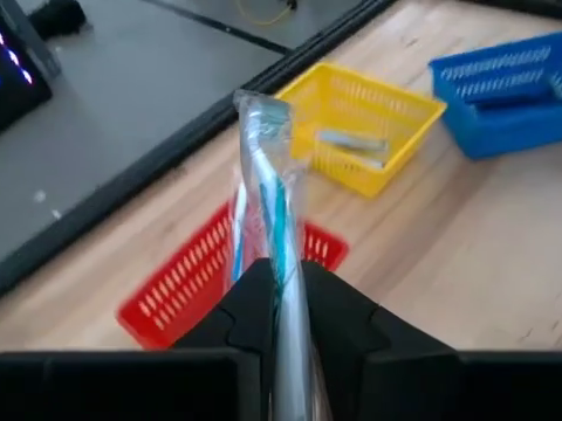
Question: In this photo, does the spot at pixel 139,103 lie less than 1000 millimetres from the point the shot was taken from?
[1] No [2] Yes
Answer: 1

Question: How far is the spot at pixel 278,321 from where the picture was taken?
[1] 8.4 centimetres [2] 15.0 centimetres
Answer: 1

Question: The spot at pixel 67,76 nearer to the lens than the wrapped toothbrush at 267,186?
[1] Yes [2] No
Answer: 2

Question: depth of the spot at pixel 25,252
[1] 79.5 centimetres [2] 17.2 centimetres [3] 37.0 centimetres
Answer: 3

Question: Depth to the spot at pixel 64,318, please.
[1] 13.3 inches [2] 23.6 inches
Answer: 1

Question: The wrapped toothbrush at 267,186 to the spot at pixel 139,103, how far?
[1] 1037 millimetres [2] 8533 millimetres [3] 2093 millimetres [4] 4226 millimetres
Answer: 3

